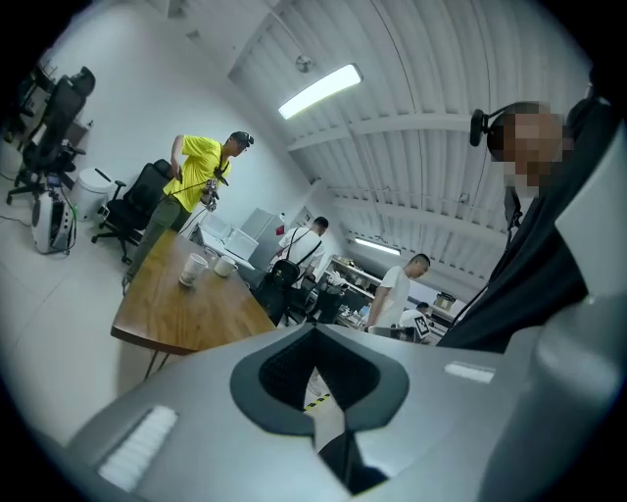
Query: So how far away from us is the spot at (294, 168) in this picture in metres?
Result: approximately 2.75 meters
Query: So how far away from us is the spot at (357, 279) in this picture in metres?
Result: approximately 3.97 meters
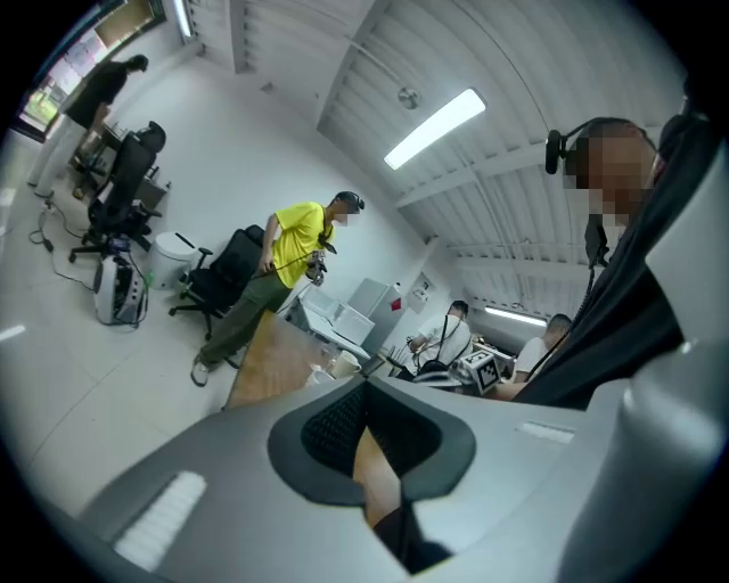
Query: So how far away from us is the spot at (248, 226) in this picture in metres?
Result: approximately 1.79 meters
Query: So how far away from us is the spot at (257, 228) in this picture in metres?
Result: approximately 1.71 meters
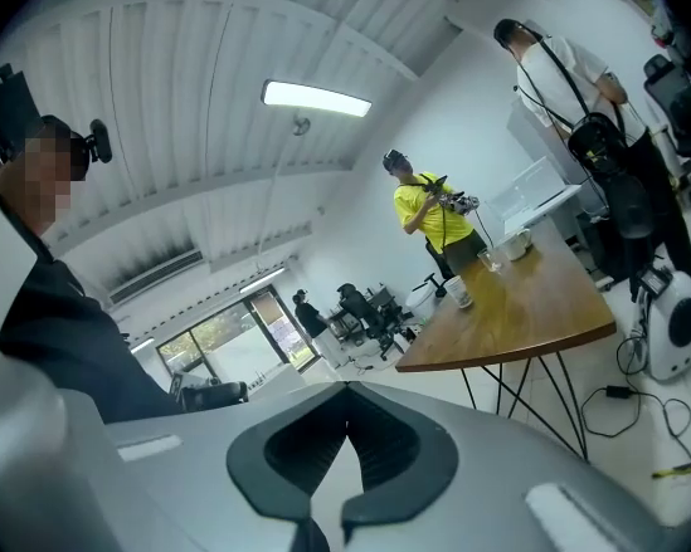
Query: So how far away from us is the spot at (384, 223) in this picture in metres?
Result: approximately 3.01 meters
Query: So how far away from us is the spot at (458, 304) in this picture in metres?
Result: approximately 0.66 meters
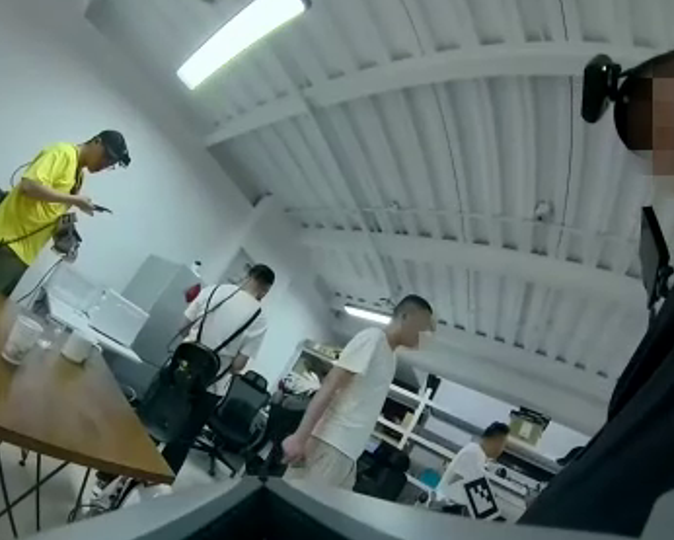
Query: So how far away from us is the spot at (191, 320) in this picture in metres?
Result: approximately 1.56 meters
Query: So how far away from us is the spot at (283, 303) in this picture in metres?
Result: approximately 3.81 meters
